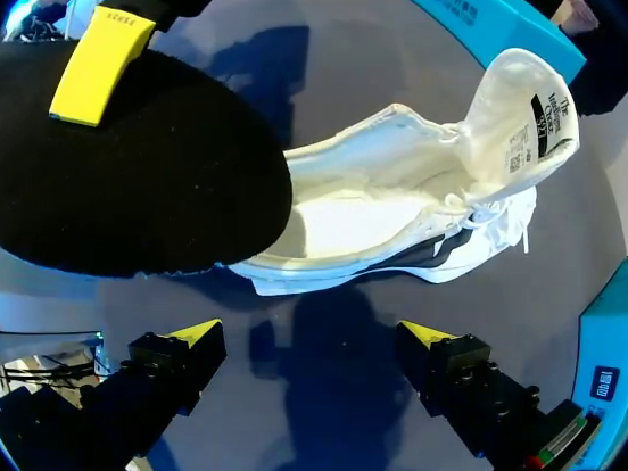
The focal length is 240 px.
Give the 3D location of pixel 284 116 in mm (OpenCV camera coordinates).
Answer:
(-32, -134, 245)

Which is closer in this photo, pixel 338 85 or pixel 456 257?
pixel 456 257

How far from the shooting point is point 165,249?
62mm

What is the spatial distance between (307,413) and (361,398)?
0.167 ft

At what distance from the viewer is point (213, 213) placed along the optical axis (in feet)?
0.247

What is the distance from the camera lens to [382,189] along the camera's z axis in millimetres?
186

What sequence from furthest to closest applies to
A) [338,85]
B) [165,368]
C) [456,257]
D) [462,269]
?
[338,85] > [462,269] > [456,257] > [165,368]

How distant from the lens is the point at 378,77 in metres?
0.251

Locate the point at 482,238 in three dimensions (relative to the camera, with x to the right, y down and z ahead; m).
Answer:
(0.127, 0.002, 0.147)

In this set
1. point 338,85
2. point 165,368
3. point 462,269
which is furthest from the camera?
point 338,85

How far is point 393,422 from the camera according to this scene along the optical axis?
166 millimetres

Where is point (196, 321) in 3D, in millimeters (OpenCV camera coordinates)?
(-114, 83, 202)

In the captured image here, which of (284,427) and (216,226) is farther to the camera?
(284,427)

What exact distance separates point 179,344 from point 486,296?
248mm

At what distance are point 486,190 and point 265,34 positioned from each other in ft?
1.367

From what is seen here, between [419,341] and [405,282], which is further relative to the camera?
[405,282]

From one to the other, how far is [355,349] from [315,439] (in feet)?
0.344

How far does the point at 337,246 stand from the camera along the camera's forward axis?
0.610ft

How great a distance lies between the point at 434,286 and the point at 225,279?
7.50 inches

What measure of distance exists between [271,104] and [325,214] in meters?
0.166

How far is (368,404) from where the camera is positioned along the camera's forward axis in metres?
0.173

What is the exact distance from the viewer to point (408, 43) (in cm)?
27.0

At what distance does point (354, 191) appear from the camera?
0.180 m
